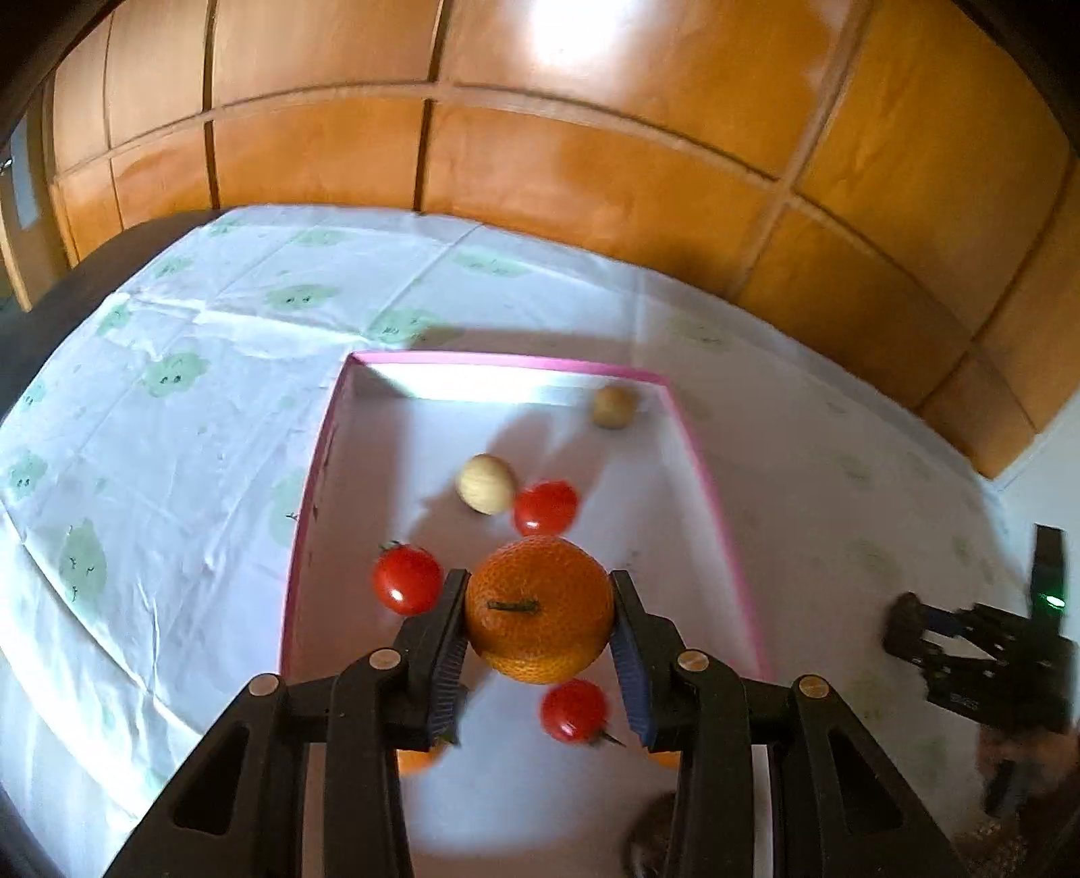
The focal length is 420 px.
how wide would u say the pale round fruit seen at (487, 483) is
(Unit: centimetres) 2.7 centimetres
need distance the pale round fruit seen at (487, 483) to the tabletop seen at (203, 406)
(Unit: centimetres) 19.6 centimetres
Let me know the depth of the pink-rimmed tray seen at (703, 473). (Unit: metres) 0.201 metres
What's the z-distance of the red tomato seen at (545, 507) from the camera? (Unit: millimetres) 177 millimetres
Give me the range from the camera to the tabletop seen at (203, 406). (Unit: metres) 0.197 metres
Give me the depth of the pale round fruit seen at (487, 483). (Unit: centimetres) 17.8 centimetres
